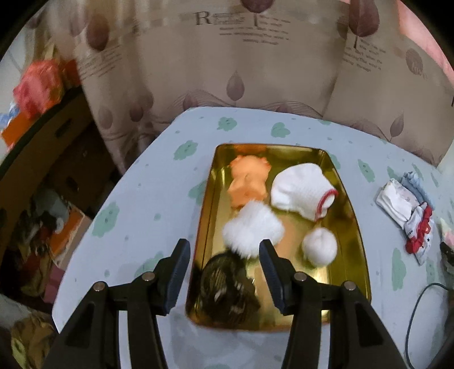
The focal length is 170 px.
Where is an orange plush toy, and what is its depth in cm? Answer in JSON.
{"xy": [248, 182], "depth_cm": 20.6}
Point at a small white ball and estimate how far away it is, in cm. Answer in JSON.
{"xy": [319, 245], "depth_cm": 16.0}
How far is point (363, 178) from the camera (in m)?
0.256
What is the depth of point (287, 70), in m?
0.318
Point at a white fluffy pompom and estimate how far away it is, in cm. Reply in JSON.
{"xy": [251, 228], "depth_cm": 16.6}
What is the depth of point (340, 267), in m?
0.164
